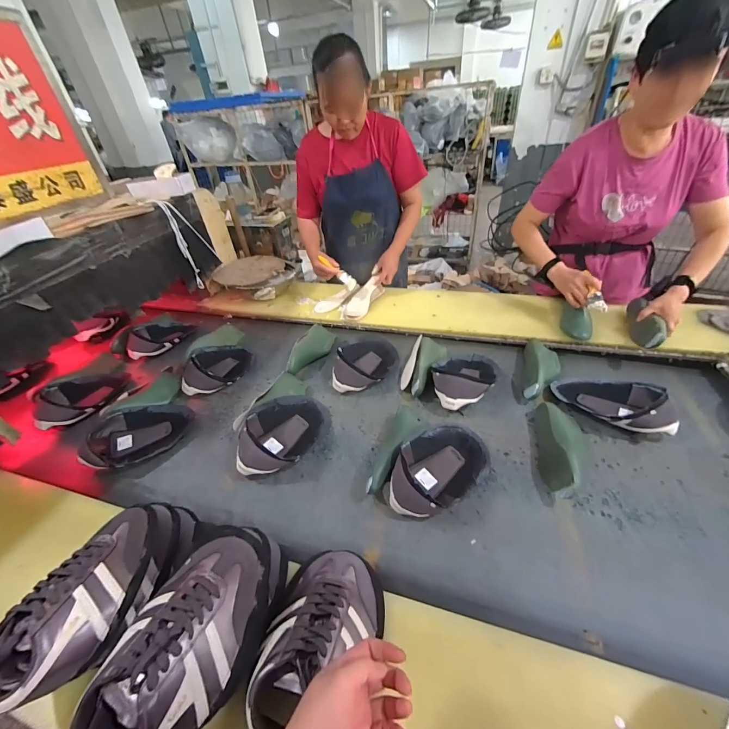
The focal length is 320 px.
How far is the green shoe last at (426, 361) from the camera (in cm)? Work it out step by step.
Edge pixels: (430, 338), (417, 397)
Physical size ≈ 17.8 cm
Apparent size = √((430 - 417)² + (397 - 338)²) = 60 px
Depth = focal length · physical size / apparent size = 320 · 17.8 / 60 = 94.9 cm
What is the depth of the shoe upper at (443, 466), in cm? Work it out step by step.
Edge pixels: (391, 469), (483, 469)
Physical size ≈ 19.5 cm
Apparent size = 483 - 391 = 92 px
Depth = focal length · physical size / apparent size = 320 · 19.5 / 92 = 67.8 cm
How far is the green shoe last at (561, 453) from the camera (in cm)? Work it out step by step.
Edge pixels: (549, 401), (557, 494)
Physical size ≈ 20.3 cm
Apparent size = √((557 - 549)² + (494 - 401)²) = 93 px
Depth = focal length · physical size / apparent size = 320 · 20.3 / 93 = 69.8 cm
